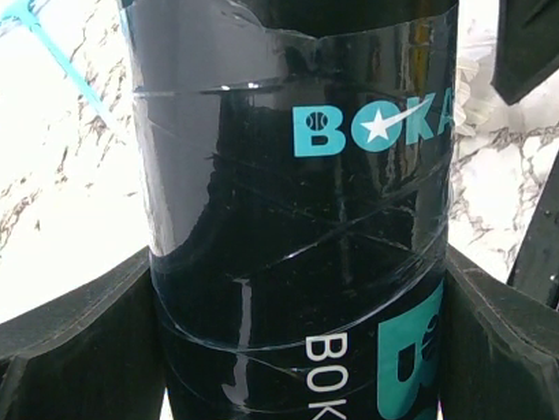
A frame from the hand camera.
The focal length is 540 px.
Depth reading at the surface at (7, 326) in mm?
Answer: 92 millimetres.
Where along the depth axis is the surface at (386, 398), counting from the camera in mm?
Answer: 101 millimetres.
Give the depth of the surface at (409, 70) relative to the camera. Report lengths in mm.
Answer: 81 millimetres.
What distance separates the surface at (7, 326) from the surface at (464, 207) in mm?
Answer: 291 millimetres.
